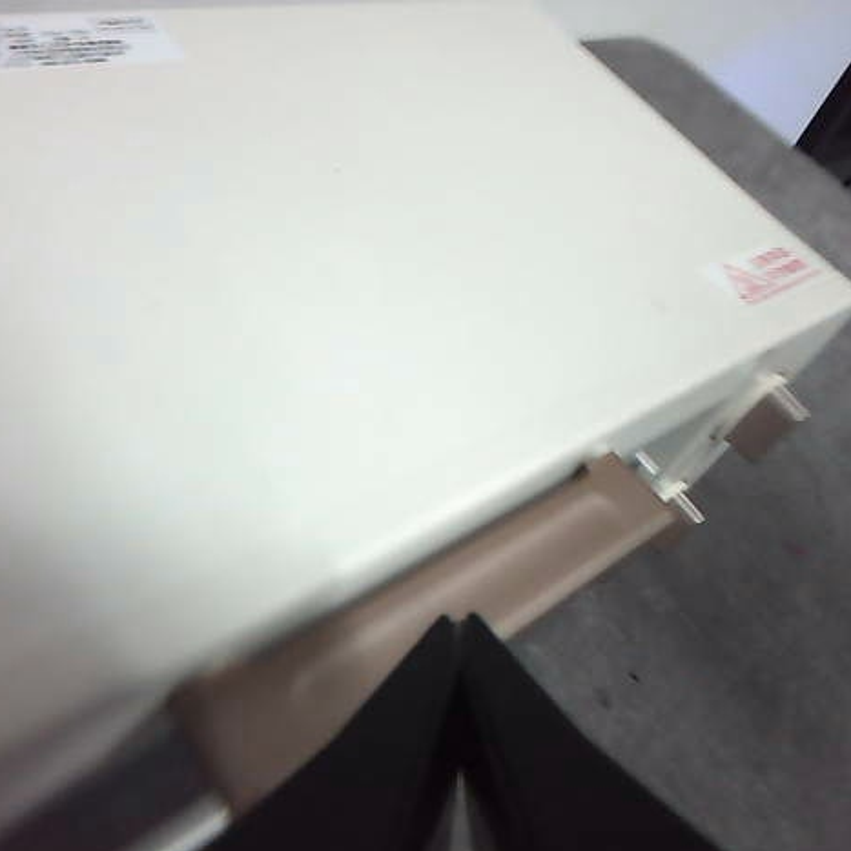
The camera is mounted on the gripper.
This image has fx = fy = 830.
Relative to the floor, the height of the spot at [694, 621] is 0mm.
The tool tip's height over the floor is 248mm.
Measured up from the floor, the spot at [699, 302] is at 209mm.
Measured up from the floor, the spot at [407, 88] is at 209mm.
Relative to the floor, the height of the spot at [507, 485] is 206mm.
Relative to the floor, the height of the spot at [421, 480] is 208mm.
